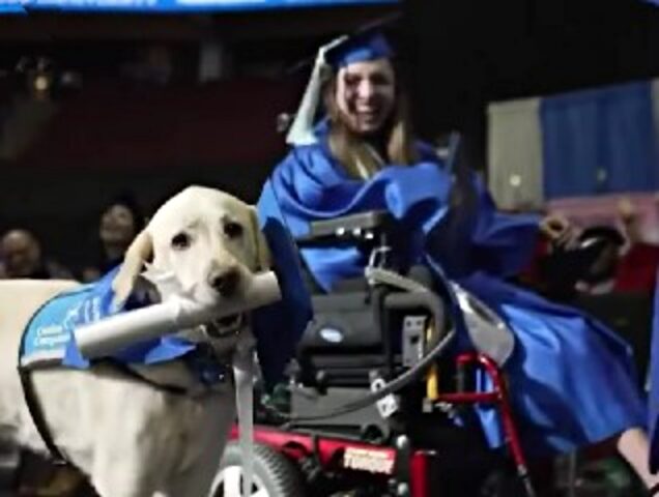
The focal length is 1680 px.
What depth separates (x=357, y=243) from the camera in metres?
6.47

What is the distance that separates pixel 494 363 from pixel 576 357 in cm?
39

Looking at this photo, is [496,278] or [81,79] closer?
[496,278]

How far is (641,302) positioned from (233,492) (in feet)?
9.31

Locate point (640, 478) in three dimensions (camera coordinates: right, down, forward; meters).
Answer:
(1.25, 0.92, 6.73)

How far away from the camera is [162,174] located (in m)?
11.2

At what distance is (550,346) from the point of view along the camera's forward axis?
248 inches

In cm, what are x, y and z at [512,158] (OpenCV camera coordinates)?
(109, -53, 1002)

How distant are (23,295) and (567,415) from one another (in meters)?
2.05

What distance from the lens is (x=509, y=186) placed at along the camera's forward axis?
9875 millimetres

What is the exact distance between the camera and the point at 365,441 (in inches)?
253

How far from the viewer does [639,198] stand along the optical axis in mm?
9727

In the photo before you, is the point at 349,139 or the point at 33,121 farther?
the point at 33,121

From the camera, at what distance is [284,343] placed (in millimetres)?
5332

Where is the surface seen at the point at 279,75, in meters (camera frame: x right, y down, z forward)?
(-0.33, -1.14, 11.03)

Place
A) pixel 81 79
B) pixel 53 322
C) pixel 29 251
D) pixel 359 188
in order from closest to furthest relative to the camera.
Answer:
pixel 53 322 → pixel 359 188 → pixel 29 251 → pixel 81 79

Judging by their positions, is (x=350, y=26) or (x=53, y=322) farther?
(x=350, y=26)

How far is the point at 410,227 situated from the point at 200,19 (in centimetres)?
491

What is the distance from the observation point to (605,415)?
6.32 meters

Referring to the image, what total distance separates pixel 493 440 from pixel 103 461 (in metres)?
1.58

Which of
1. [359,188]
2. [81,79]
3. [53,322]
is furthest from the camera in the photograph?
[81,79]

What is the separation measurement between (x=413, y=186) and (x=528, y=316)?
0.67 m

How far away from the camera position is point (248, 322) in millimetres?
5117
